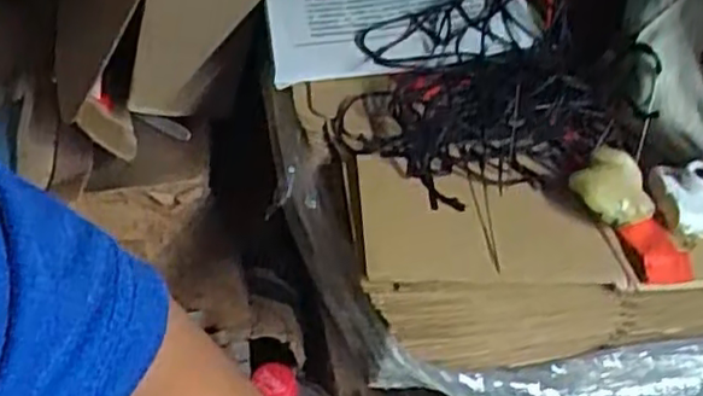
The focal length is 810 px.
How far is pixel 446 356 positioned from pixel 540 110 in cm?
14.1

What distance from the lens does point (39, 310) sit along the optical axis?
0.193m

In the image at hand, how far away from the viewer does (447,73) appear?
1.481ft

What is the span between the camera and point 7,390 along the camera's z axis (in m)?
0.185

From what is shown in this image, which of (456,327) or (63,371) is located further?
(456,327)

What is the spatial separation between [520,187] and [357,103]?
10.1 cm

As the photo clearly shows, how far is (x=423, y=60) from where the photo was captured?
46.3 cm

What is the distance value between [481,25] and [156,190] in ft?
0.751

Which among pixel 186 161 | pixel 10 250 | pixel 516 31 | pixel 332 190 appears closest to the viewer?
pixel 10 250

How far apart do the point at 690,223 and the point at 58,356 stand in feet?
1.045

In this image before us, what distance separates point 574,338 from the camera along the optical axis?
402 mm

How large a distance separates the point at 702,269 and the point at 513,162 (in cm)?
10.7

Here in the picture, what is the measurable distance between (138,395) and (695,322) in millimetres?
303

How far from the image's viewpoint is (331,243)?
1.361 ft

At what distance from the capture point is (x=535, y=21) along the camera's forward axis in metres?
0.476

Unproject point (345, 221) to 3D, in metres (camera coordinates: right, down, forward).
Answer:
(-0.003, 0.012, 0.413)

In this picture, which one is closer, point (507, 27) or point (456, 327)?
point (456, 327)

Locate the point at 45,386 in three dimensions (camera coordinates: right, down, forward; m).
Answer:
(-0.073, 0.045, 0.193)

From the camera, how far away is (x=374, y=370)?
392 millimetres

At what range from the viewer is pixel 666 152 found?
16.77 inches

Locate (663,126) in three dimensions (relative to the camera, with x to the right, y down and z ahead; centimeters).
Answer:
(16.2, -3.7, 42.2)

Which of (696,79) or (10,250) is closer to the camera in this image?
(10,250)

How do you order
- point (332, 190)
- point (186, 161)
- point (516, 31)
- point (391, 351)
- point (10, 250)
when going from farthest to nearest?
point (186, 161)
point (516, 31)
point (332, 190)
point (391, 351)
point (10, 250)
